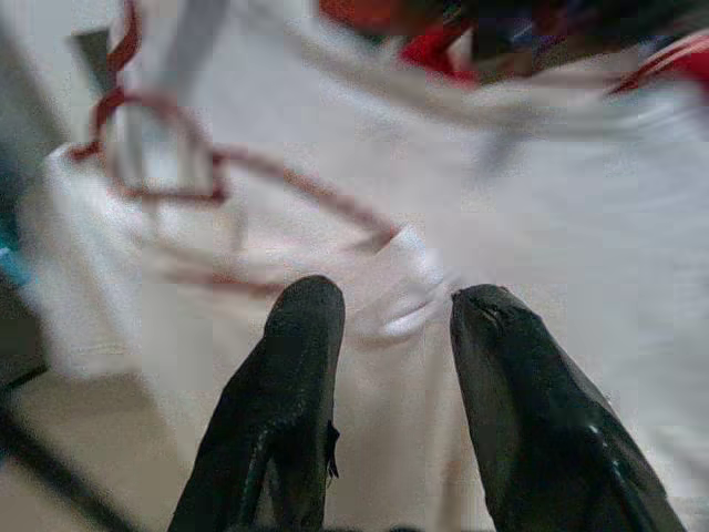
Prompt: Point (x=359, y=258) — depth? Use metres. Digits only.
Response: 0.226

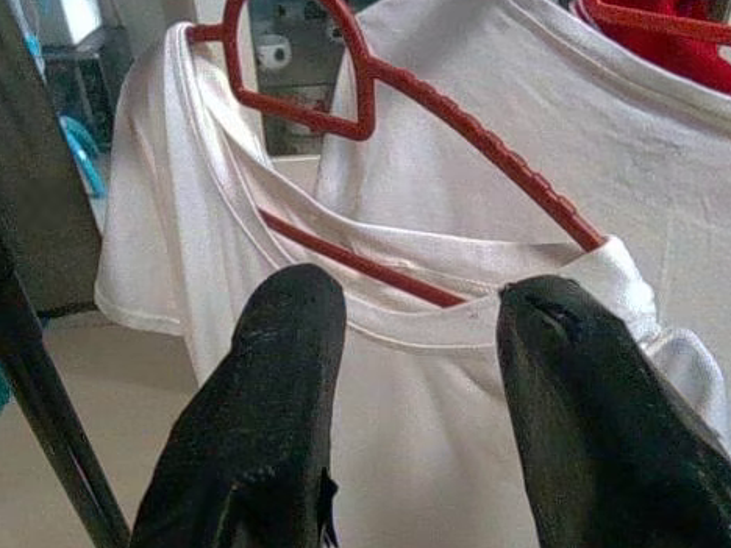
Prompt: Point (x=691, y=217) — depth? Use metres. Digits only.
Response: 0.272

